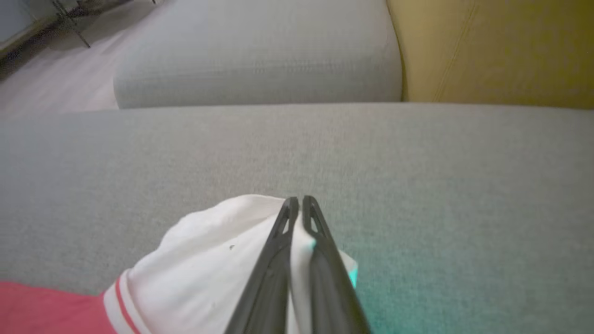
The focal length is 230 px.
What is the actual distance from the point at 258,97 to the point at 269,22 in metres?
0.152

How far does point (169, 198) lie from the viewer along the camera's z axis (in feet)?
0.618

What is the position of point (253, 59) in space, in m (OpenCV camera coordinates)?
(-0.074, -0.214, 0.383)

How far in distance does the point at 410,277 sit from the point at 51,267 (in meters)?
0.256

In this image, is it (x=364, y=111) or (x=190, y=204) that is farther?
(x=364, y=111)

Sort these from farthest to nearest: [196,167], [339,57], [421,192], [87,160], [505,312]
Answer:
[339,57] > [87,160] > [196,167] > [421,192] > [505,312]

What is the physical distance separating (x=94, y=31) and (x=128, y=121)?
2443 millimetres

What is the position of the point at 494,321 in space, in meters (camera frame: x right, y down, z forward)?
(0.101, 0.069, 0.112)

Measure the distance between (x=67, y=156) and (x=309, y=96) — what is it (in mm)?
334

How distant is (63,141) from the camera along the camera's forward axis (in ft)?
0.914

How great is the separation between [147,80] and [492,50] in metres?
0.546

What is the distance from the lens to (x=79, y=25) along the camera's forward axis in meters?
2.025

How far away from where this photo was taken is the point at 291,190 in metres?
0.176

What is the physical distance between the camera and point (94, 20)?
2.021 metres

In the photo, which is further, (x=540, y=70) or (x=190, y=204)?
(x=540, y=70)

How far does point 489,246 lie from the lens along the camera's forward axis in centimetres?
13.4

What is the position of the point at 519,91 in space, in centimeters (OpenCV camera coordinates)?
(29.0, -12.3, 28.4)

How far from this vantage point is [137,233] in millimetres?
172

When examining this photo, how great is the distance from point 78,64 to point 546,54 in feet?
7.297

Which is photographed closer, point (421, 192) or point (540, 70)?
point (421, 192)

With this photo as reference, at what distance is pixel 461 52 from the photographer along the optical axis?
28.2 centimetres

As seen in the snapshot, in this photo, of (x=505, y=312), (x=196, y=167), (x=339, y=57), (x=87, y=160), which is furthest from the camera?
(x=339, y=57)

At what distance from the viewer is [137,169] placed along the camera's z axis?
0.219m
